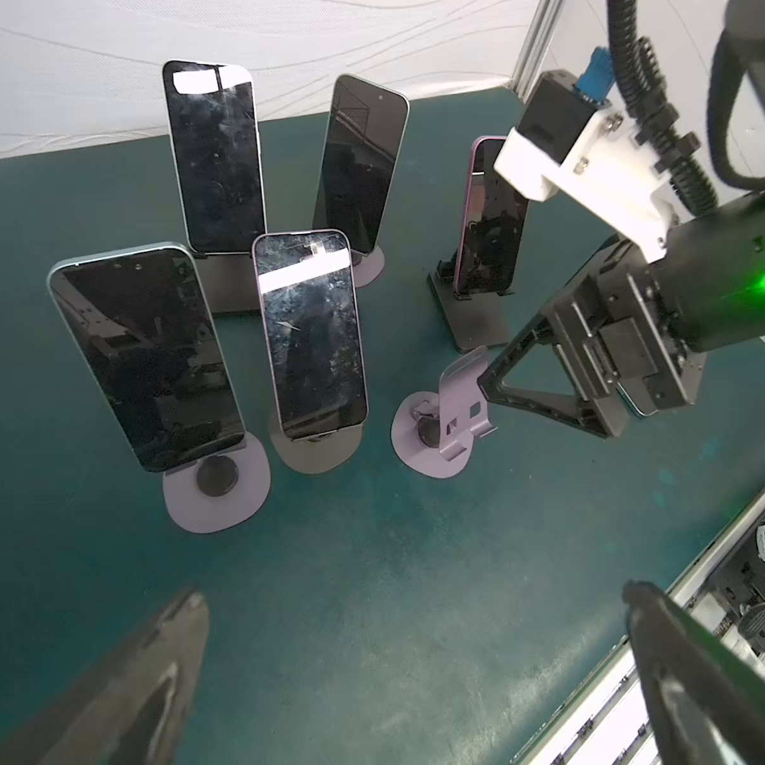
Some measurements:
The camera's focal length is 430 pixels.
Operator: Would the blue-edged phone at (x=145, y=357) remain out ahead of the end effector after it moves 0.4 meters forward?
Robot: No.
Operator: I need the approach-axis distance from the fingertips to the cracked phone at (x=309, y=332).
Robot: Roughly 0.244 meters.
Operator: Relative to the hand, does the blue-edged phone at (x=145, y=357) fall on the left or right?
Robot: Left.
Operator: How much lateral travel brings the tool tip in line with the cracked phone at (x=309, y=332)?
Robot: Left 0.076 meters.
